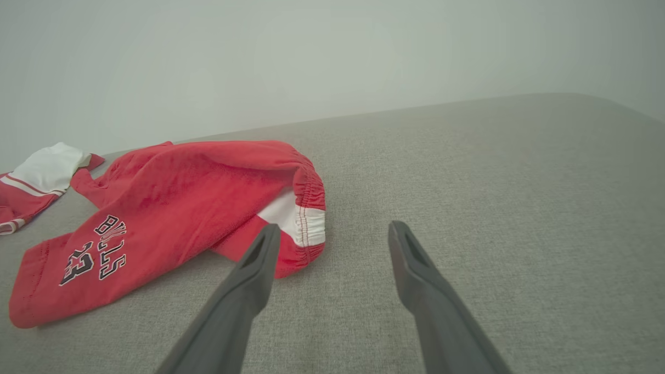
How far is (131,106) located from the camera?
27.12 inches

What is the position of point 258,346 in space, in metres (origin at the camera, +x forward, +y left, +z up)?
(0.164, 0.048, -0.102)

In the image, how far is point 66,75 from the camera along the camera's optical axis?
2.149ft

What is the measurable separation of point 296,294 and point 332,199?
10.2 centimetres

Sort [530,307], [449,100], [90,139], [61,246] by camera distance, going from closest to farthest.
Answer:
[530,307] → [61,246] → [449,100] → [90,139]

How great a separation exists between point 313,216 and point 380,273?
64mm

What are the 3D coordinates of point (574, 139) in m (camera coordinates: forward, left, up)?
(0.300, -0.269, 0.054)

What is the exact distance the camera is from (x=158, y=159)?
8.30 inches

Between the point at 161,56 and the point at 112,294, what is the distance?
0.603 meters

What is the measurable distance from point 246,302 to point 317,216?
0.106m

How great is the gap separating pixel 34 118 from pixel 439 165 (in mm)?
1057

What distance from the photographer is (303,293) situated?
0.610 feet

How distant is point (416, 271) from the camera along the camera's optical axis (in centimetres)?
8.0

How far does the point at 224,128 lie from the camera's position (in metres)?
0.700

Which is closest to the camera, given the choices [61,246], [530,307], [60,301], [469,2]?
[530,307]

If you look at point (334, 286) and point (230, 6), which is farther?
point (230, 6)

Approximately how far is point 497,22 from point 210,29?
0.574 metres

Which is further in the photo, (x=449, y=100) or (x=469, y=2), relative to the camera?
(x=449, y=100)

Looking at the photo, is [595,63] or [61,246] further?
[595,63]

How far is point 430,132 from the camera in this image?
1.155ft

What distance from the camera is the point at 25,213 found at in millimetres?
331

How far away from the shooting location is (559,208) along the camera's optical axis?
8.47 inches

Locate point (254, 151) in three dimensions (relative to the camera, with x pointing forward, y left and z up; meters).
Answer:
(0.185, 0.053, 0.024)
